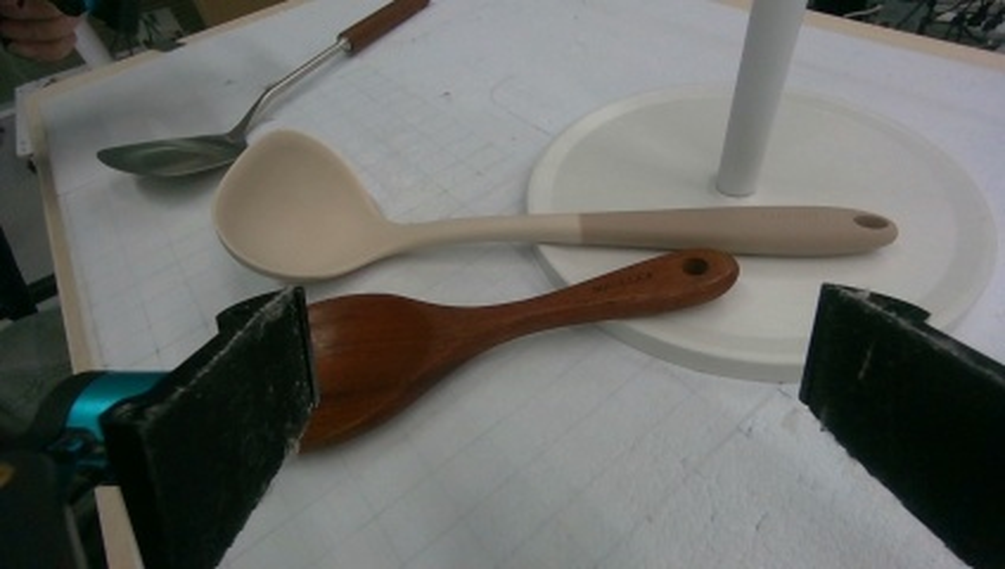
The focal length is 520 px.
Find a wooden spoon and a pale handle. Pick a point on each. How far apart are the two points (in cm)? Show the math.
Wooden spoon: pixel (392, 340), depth ≈ 20.8 cm
Pale handle: pixel (783, 231), depth ≈ 21.4 cm
Offset across the image ≈ 16.7 cm
Depth offset = 21.4 - 20.8 = 0.6 cm
Total distance = sqrt(offset across the image^2 + depth offset^2) = sqrt(16.7^2 + 0.6^2) = 16.7 cm
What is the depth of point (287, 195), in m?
0.255
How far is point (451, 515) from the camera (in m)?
0.177
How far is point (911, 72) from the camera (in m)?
0.326
